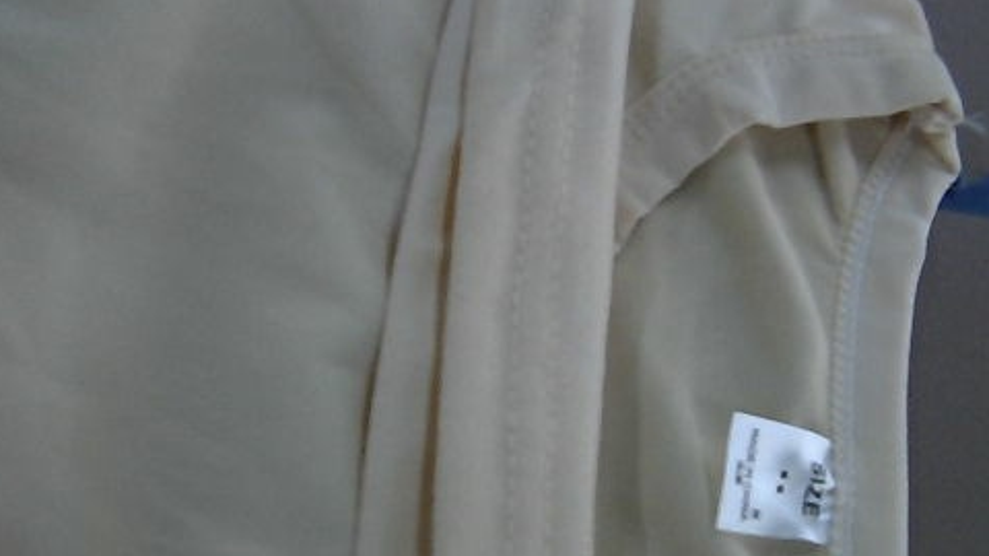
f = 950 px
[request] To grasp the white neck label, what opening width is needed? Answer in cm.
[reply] 2.0 centimetres
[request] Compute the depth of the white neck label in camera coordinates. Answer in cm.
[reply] 17.1 centimetres
